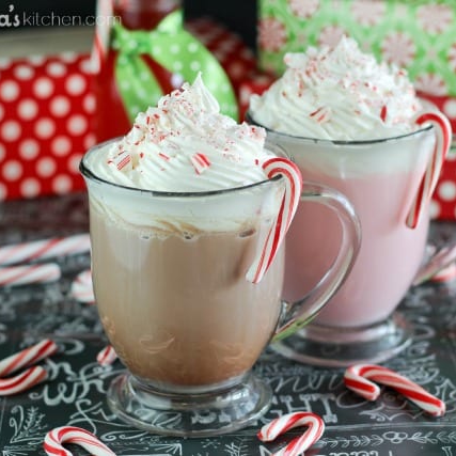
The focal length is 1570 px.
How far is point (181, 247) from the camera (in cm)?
66.4
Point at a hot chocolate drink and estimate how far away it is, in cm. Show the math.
Location: (198, 264)
Endpoints: (194, 434), (198, 78)
Size in pixels = sqrt((198 - 194)^2 + (434 - 78)^2) = 356 px
Real size ≈ 15.4 cm
Distance from the camera = focal length * real size / size in pixels = 1570 * 15.4 / 356 = 67.9 cm
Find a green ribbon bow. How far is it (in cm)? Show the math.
Location: (169, 58)
Endpoints: (112, 46), (230, 81)
Size in pixels = sqrt((230 - 112)^2 + (81 - 46)^2) = 123 px
Real size ≈ 7.1 cm
Distance from the camera = focal length * real size / size in pixels = 1570 * 7.1 / 123 = 90.6 cm
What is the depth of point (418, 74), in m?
0.911
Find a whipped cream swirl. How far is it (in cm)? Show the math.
Location: (185, 146)
Endpoints: (89, 163), (264, 140)
Size in pixels = sqrt((264 - 89)^2 + (163 - 140)^2) = 177 px
Real size ≈ 7.6 cm
Distance from the camera = focal length * real size / size in pixels = 1570 * 7.6 / 177 = 67.4 cm
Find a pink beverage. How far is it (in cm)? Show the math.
Location: (382, 188)
Endpoints: (354, 41), (376, 361)
Size in pixels = sqrt((376 - 354)^2 + (361 - 41)^2) = 321 px
Real size ≈ 15.1 cm
Distance from the camera = focal length * real size / size in pixels = 1570 * 15.1 / 321 = 73.9 cm
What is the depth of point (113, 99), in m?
0.908
